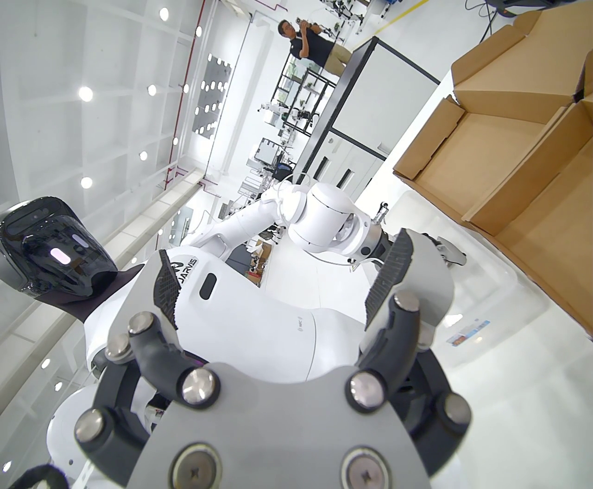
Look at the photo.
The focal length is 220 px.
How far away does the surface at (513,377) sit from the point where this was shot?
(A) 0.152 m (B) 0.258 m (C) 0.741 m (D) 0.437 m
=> (B) 0.258 m
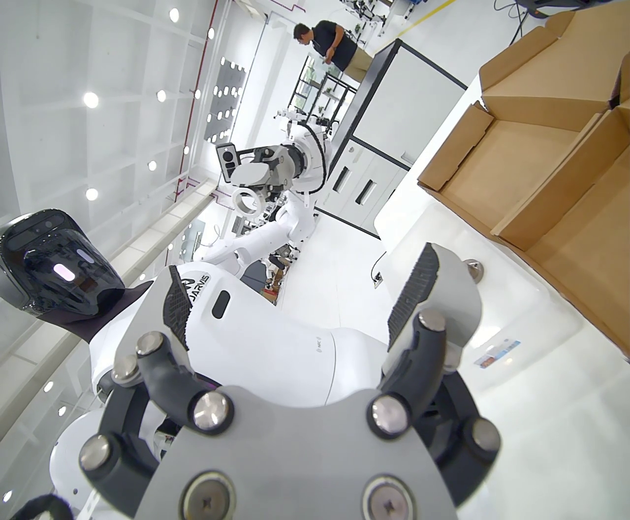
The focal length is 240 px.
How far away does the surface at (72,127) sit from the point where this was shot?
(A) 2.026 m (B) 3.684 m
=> (B) 3.684 m
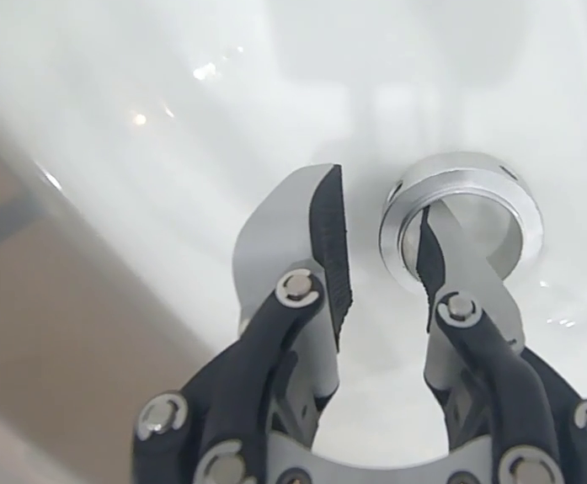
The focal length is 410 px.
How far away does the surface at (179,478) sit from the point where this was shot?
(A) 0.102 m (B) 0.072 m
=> (B) 0.072 m
